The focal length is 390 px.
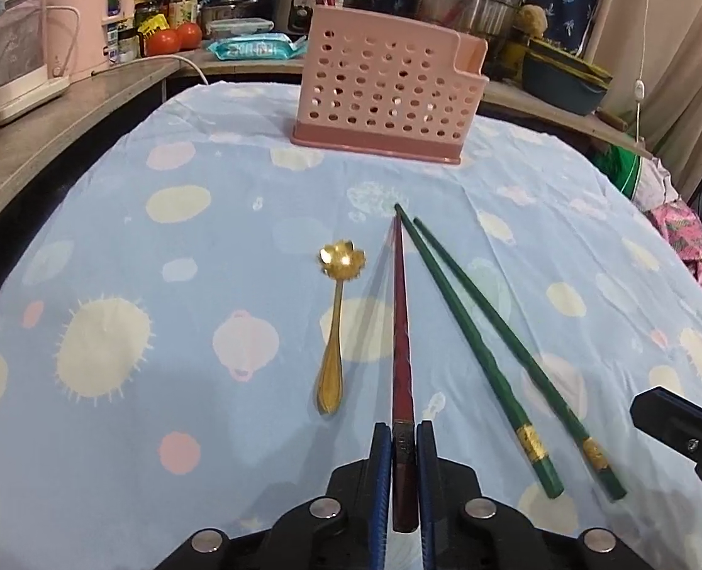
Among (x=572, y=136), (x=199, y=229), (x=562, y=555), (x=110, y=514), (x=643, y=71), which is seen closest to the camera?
(x=562, y=555)

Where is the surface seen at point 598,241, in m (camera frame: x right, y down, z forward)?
(0.243, -0.051, 0.327)

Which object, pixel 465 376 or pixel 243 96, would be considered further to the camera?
pixel 243 96

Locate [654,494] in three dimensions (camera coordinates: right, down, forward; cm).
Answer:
(16.4, 11.1, 13.9)

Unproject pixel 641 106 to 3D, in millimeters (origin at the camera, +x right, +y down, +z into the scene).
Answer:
(1019, -709, 1014)

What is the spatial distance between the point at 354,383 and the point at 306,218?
0.451 feet

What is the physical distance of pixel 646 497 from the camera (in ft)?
0.453

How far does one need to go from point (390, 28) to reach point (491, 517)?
0.362 m

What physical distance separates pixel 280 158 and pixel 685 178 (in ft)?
4.670

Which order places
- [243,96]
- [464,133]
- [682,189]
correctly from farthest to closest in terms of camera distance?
[682,189], [243,96], [464,133]

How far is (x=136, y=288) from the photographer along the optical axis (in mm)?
206

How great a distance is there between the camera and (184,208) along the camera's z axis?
0.268 m

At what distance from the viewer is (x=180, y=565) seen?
5.4 cm

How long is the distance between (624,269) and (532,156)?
247 mm

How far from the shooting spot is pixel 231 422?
0.516 ft

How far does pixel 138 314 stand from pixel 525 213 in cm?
32.4

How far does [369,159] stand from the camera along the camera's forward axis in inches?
14.05

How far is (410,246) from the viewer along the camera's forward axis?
0.267 metres

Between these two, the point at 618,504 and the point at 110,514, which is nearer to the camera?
the point at 110,514

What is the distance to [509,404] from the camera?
6.91 inches

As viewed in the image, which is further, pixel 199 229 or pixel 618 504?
pixel 199 229

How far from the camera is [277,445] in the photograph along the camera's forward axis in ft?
0.500

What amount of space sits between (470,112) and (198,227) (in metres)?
0.288
